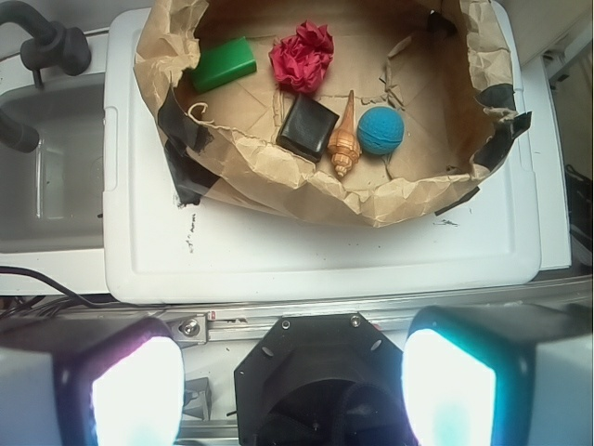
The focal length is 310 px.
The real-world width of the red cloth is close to 0.05 m.
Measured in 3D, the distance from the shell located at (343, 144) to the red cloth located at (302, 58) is 0.08 m.
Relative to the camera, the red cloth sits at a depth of 0.26 m.
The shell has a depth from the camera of 0.25 m.
